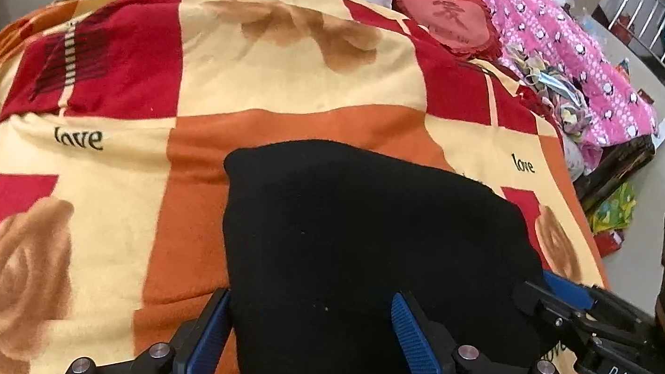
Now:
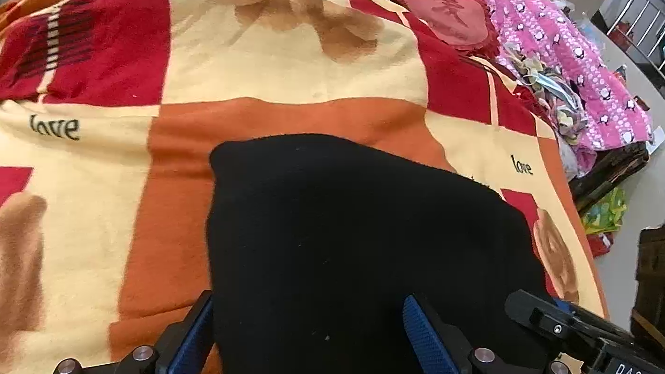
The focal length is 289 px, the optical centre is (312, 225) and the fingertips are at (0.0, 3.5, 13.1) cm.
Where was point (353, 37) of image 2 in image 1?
[353, 48]
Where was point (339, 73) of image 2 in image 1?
[341, 83]
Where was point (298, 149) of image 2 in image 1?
[303, 155]
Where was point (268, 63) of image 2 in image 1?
[274, 76]
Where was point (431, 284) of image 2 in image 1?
[430, 279]
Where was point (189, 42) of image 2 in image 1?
[200, 58]
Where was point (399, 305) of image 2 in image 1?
[390, 301]
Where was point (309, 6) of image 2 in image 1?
[310, 20]
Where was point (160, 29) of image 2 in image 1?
[172, 46]
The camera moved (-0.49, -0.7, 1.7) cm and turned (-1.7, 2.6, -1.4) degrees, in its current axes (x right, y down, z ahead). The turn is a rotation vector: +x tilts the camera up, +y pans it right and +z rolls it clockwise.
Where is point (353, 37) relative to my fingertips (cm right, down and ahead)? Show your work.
In image 1: (353, 48)
Lens distortion: too large to triangulate
Depth ≈ 23.4 cm
Right of the camera ≈ 3.9 cm
Down from the camera ≈ -18.1 cm
Offset = (right, down, depth) - fingertips = (3.9, -18.1, 23.4) - (0.0, 3.5, 13.1) = (3.9, -21.6, 10.3) cm
Between the fingers? no
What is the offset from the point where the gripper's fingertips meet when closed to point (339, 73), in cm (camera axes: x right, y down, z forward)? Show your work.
In image 1: (341, 83)
Lens distortion: too large to triangulate
Depth ≈ 23.7 cm
Right of the camera ≈ 2.5 cm
Down from the camera ≈ -13.9 cm
Offset = (right, down, depth) - fingertips = (2.5, -13.9, 23.7) - (0.0, 3.5, 13.1) = (2.5, -17.4, 10.6) cm
Between the fingers? no
